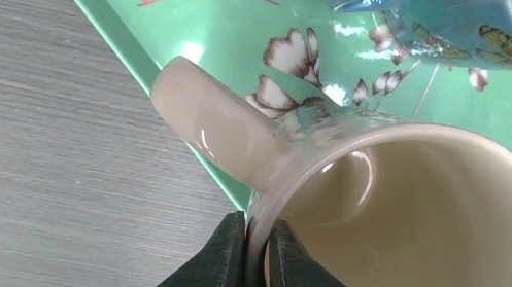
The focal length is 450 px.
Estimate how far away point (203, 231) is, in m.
0.286
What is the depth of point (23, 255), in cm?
27.8
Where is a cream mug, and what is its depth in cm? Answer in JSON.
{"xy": [415, 208], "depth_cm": 19.3}
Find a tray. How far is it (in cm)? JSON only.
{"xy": [254, 41], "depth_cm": 25.3}
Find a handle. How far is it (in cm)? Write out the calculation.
Position in the image: (218, 123)
Opposite edges: (198, 151), (237, 96)
Span in pixels = √((237 − 198)² + (151 − 96)²) = 67 px
Physical span ≈ 2.2 cm
Depth = focal length × physical span ÷ span in pixels = 450 × 2.2 ÷ 67 = 14.8 cm
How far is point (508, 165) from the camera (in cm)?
13.3
